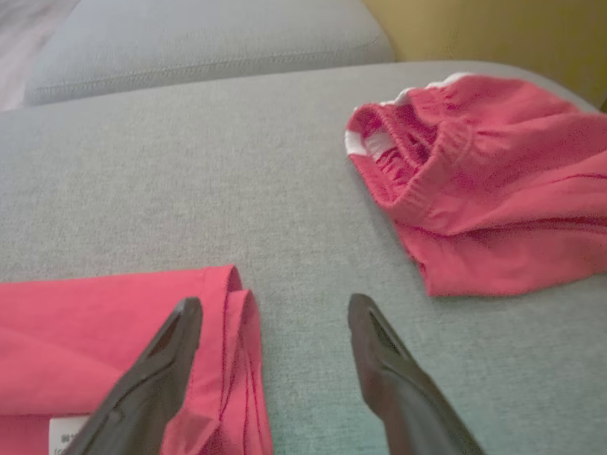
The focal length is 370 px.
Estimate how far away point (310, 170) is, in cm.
24.5
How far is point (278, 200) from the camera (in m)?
0.23
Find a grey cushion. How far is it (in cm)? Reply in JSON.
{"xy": [154, 33], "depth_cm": 51.2}
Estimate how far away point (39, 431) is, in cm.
14.6
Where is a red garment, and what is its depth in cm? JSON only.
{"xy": [522, 200], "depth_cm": 17.4}
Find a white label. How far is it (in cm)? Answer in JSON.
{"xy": [65, 425], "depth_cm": 14.2}
